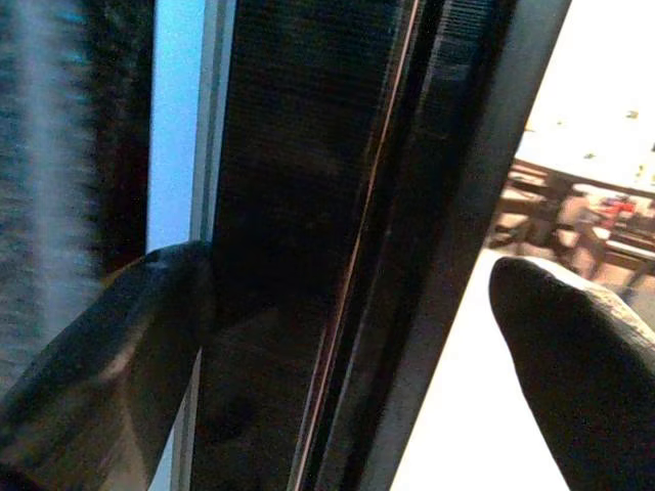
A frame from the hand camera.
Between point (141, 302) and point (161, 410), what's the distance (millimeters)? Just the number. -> 20
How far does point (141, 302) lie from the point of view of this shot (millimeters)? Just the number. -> 66
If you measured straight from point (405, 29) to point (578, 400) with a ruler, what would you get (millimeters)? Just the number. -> 71
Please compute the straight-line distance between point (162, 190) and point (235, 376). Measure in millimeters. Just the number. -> 49
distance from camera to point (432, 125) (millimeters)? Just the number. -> 79
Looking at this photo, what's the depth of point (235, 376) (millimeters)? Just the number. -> 104
